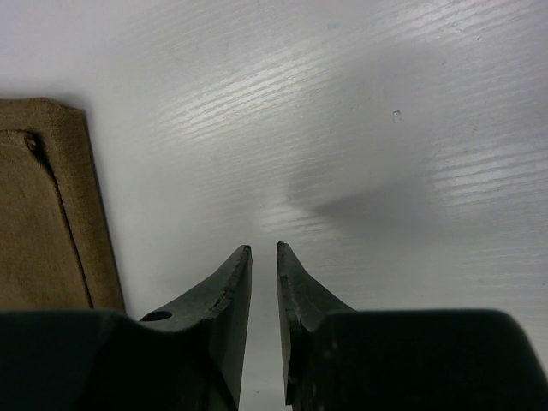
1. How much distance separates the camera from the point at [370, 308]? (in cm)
About 18.0 cm.
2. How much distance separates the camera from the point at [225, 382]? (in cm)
About 7.3 cm.
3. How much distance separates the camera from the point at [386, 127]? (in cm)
About 14.4 cm.
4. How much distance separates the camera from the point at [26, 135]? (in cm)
About 19.5 cm.
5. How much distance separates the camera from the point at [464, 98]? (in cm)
About 13.1 cm.
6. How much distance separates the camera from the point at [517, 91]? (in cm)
About 12.5 cm.
